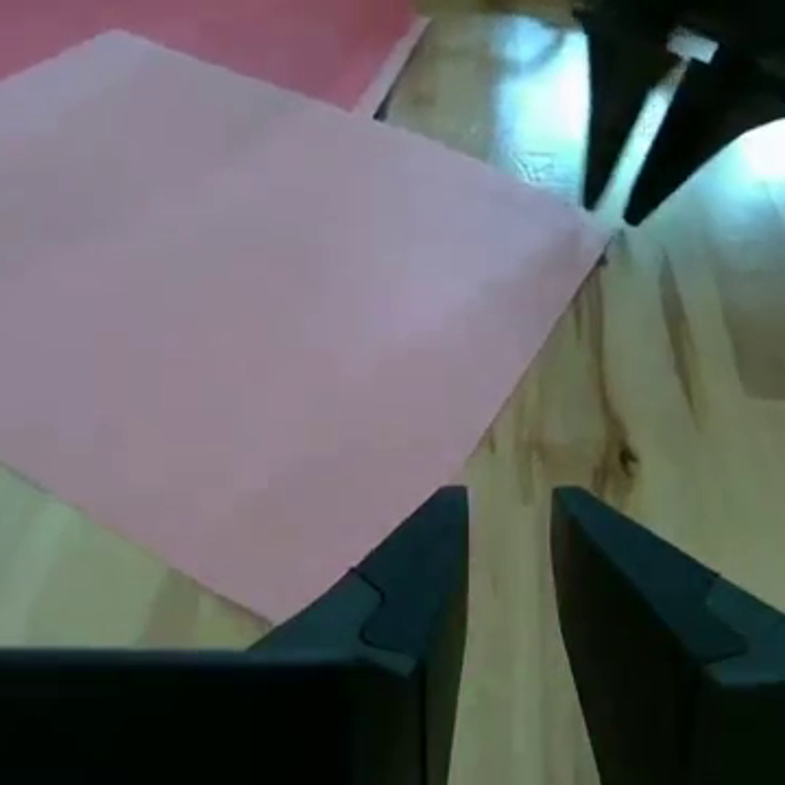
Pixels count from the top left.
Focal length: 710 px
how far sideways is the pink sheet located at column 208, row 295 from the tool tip Left: 10.5 cm.
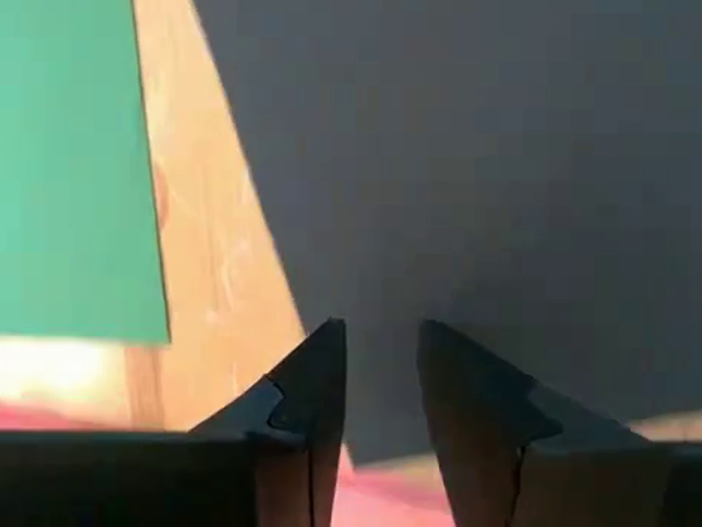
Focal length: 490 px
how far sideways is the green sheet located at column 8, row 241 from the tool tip Left: 13.5 cm.
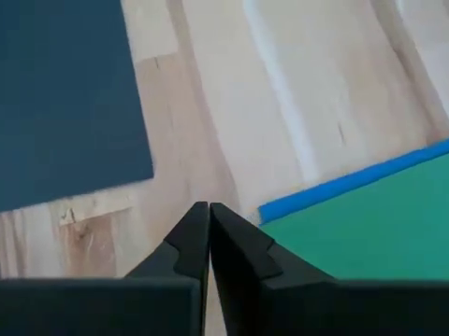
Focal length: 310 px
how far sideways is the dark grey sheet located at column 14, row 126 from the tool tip Left: 10.8 cm.
